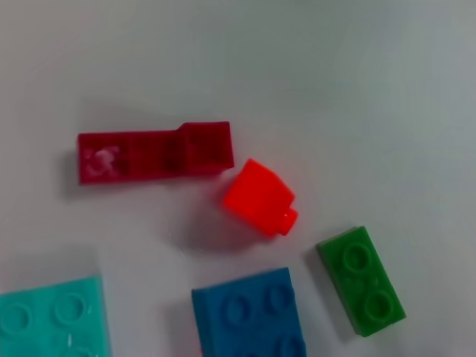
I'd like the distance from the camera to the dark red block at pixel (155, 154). 18.8 cm
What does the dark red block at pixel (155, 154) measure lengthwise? 4.8 cm
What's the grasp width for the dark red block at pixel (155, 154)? 1.6 cm
